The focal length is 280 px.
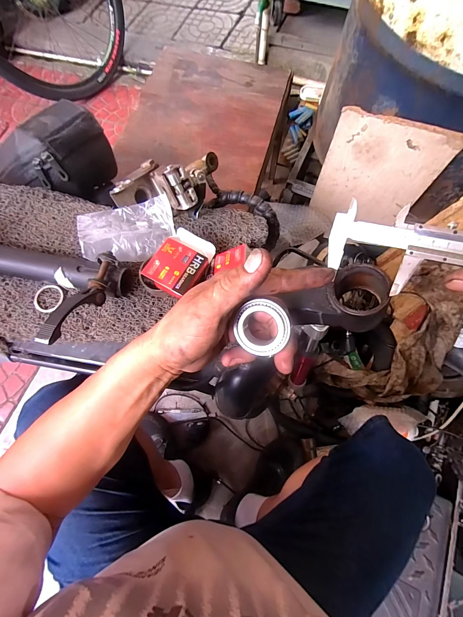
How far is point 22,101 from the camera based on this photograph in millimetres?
1321

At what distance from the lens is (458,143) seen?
52.3 centimetres

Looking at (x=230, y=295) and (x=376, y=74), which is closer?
(x=230, y=295)

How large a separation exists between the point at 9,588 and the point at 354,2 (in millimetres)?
977

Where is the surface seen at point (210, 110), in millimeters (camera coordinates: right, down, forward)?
(-49, -476, 672)

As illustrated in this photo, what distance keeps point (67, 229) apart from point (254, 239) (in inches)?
9.97

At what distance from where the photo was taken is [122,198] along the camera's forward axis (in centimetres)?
35.7

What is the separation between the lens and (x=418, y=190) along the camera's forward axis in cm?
63.5

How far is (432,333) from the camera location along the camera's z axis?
2.294 ft

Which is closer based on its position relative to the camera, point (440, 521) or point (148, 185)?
point (148, 185)

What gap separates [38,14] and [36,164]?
130.0 cm

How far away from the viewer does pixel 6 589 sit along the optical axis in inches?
8.42

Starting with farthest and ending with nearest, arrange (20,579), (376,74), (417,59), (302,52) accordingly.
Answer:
1. (302,52)
2. (376,74)
3. (417,59)
4. (20,579)

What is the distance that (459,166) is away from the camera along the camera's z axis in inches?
22.61

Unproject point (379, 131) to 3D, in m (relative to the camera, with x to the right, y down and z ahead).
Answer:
(0.295, -0.353, 0.557)

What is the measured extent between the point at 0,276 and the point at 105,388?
233 millimetres

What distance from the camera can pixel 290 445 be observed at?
0.766 metres

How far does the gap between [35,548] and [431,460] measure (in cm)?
91.5

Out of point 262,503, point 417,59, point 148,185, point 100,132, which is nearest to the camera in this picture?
point 148,185

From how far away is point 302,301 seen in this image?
0.267 metres

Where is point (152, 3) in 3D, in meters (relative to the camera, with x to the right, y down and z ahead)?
(-0.394, -1.524, 1.396)

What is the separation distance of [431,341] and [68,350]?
0.794m
